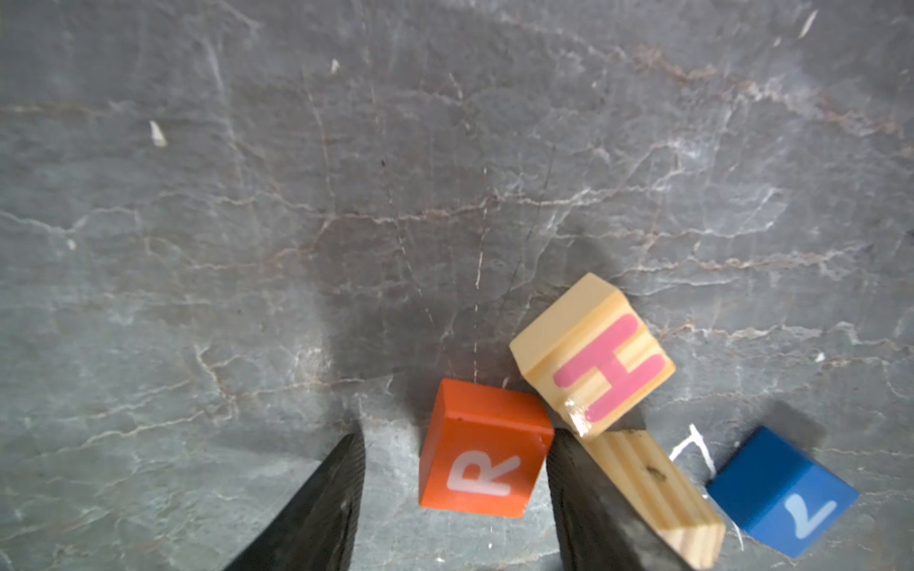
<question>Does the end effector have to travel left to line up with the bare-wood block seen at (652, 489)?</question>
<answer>nope</answer>
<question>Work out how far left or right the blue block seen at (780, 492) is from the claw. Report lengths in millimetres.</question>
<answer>Roughly 101 mm right for the blue block seen at (780, 492).</answer>
